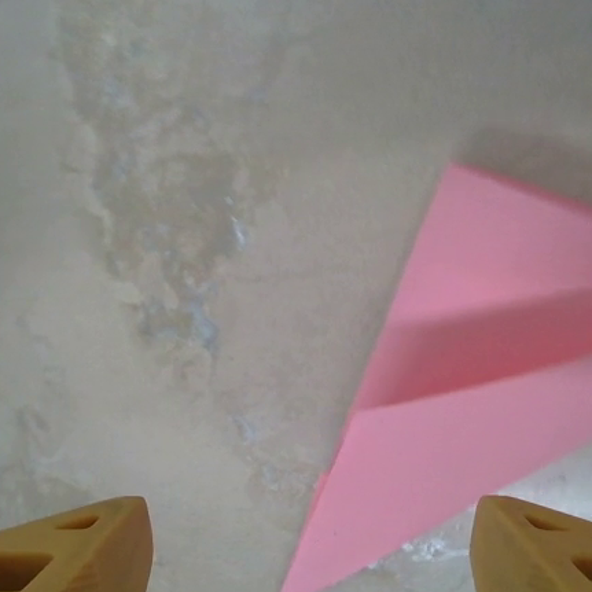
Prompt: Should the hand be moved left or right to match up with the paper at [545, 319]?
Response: Right.

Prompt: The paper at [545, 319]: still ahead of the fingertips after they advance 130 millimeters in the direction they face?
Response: No.

